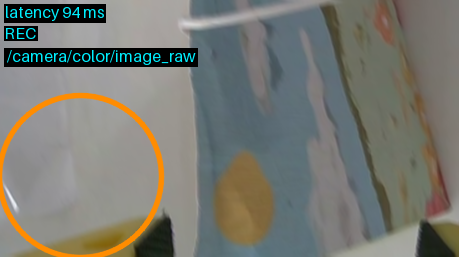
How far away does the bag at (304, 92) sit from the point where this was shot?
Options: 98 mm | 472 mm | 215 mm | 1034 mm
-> 215 mm
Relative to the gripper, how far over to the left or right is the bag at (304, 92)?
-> 4 mm to the right
